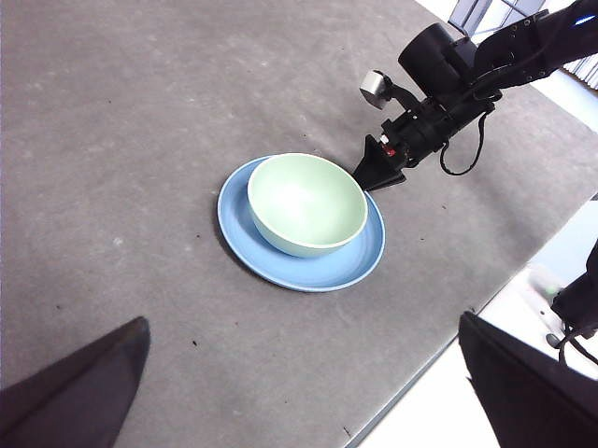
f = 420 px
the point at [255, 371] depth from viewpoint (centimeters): 38.9
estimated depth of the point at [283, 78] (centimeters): 69.1
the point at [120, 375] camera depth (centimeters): 10.5
